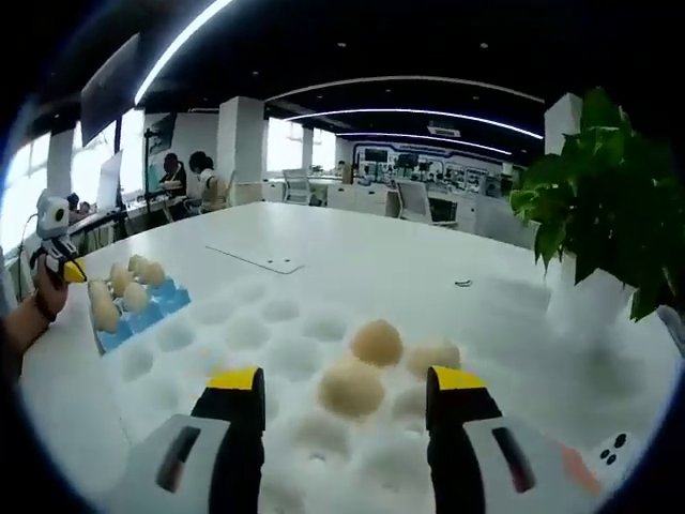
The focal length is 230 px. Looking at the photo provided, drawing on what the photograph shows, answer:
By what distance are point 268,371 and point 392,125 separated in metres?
6.409

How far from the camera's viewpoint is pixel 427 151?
515.7cm

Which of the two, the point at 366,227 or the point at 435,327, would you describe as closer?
the point at 435,327

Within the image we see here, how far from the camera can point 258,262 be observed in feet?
1.327

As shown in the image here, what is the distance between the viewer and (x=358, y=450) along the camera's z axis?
101 millimetres

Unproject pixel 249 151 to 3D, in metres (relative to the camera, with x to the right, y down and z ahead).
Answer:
(-1.889, -2.261, 3.740)

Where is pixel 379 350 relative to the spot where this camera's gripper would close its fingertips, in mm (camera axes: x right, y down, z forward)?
(15, 12, 42)

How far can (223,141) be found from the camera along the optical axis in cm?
350.7

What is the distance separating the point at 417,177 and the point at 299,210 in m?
5.224

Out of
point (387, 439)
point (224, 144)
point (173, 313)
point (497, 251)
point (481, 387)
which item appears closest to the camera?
point (481, 387)

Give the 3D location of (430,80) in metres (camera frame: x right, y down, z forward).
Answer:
(1.376, -3.015, 2.543)

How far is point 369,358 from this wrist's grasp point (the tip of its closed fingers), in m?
0.045

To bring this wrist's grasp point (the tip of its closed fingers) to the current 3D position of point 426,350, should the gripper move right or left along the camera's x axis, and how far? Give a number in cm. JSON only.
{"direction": "right", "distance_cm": 5.2}

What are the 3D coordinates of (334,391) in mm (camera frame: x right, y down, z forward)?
(-8, 83, 134)

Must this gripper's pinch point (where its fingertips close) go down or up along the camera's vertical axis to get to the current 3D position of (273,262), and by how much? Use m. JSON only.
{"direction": "up", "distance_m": 0.062}

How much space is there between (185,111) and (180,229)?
4770mm

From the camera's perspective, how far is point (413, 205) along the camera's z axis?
1959mm

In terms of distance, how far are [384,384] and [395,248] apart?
40.2 cm

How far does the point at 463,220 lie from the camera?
2.016m

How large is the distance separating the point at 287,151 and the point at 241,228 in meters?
5.322

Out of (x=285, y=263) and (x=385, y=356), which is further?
(x=285, y=263)

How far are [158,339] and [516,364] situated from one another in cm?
37.8

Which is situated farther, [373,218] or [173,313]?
[373,218]

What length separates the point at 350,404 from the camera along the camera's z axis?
5.02 inches

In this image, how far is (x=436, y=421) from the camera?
0.066 meters

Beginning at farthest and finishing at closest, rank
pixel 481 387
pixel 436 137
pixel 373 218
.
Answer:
pixel 436 137 → pixel 373 218 → pixel 481 387

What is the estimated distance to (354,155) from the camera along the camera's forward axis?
5.514 meters
